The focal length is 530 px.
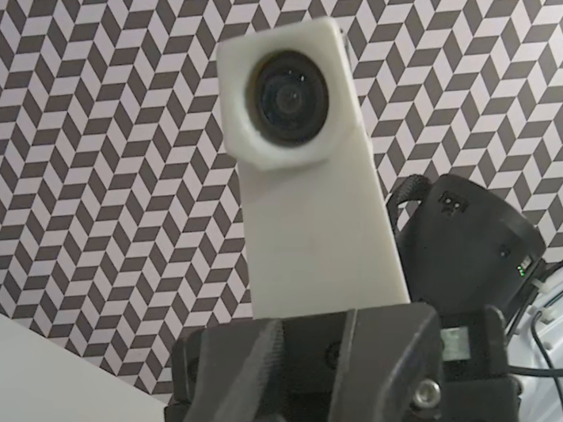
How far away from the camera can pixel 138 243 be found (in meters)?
0.655

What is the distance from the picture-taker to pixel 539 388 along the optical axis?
31.3 centimetres

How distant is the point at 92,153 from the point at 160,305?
0.623 feet

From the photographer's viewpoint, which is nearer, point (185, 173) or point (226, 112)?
point (226, 112)

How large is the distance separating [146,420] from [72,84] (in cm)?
37.2

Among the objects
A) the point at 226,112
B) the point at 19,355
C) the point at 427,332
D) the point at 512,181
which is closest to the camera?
the point at 427,332

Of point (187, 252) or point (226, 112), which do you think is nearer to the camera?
point (226, 112)

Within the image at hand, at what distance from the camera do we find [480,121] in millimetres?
621

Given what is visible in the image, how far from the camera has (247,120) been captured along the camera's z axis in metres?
0.154

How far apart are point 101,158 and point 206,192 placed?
13.0 centimetres

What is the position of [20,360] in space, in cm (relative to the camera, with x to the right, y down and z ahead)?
(-28.4, 15.7, 55.7)

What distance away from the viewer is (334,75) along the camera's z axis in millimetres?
151

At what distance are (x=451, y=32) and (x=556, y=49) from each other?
111 mm

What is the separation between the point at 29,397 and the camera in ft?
1.646

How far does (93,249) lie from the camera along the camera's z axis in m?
0.657

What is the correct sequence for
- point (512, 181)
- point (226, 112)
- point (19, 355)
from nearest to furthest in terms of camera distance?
point (226, 112) < point (19, 355) < point (512, 181)

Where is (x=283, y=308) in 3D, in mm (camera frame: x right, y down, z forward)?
(1, 28, 154)

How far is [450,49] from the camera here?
0.615 meters

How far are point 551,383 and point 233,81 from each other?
0.903ft

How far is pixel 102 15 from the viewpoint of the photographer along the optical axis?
634 millimetres

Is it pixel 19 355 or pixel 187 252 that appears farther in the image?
pixel 187 252

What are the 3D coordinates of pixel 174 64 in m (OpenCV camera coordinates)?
(-0.120, -0.148, 0.634)

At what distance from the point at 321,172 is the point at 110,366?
598mm
